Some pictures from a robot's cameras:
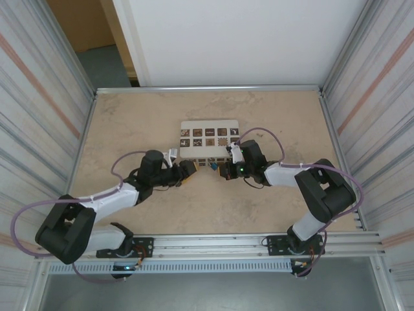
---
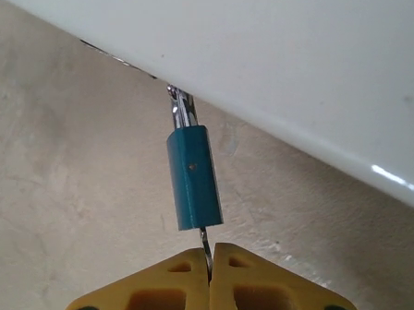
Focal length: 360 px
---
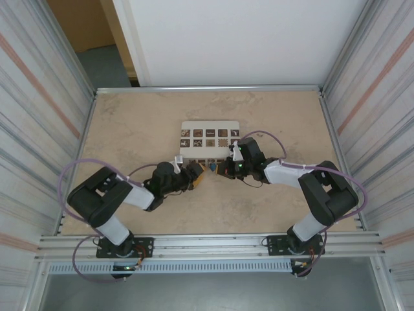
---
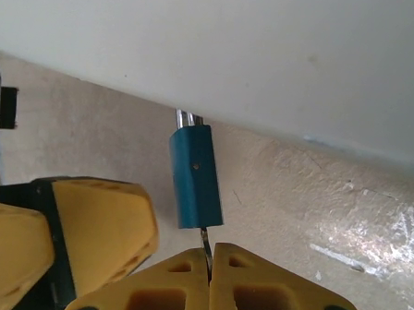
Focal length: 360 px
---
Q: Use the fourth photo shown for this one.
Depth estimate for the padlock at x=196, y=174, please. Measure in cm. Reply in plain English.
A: Close to 8.6 centimeters.
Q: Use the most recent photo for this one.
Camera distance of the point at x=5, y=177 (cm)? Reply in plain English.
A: The camera is 60.2 centimeters from the point at x=5, y=177.
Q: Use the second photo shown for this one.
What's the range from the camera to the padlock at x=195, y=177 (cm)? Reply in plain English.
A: 8.6 centimeters from the camera.
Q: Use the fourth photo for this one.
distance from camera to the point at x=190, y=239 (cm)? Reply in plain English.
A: Approximately 20.1 centimeters.
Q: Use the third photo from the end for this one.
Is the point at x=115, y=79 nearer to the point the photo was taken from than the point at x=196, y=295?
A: no
